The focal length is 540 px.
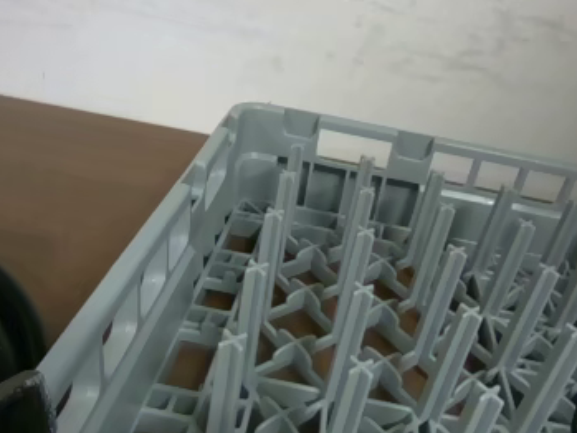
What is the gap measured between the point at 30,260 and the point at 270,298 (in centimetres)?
17.6

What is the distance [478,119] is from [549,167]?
6.39 inches

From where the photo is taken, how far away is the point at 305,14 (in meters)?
0.554

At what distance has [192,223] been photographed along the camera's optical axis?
12.90 inches

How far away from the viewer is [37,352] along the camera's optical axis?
0.302 m

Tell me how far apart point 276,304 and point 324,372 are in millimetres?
69

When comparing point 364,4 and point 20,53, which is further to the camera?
point 20,53

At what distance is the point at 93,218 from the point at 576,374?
376mm

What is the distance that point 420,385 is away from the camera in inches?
12.77

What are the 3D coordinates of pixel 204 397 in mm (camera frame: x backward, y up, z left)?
(-283, -94, 44)

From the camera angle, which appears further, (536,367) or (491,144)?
(491,144)

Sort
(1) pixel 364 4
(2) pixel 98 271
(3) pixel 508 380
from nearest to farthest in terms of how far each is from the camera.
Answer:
(3) pixel 508 380 → (2) pixel 98 271 → (1) pixel 364 4

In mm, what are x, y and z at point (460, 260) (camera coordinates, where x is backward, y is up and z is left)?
(-312, -26, -101)

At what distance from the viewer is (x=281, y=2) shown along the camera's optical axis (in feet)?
1.810

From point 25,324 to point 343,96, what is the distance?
0.398 m

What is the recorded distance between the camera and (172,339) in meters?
0.314

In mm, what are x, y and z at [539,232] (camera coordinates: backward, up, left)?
(-447, -13, -213)

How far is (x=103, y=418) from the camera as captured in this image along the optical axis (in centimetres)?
21.9

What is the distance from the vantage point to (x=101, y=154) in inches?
21.57

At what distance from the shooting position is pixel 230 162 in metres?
0.419

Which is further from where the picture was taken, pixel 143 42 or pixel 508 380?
pixel 143 42

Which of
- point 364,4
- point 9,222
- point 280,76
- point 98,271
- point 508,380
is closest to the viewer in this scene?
point 508,380

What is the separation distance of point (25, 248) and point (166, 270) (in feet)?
0.549
